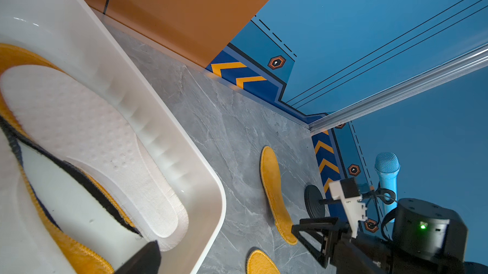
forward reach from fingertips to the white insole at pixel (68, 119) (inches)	5
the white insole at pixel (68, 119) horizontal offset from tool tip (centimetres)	19 to the left
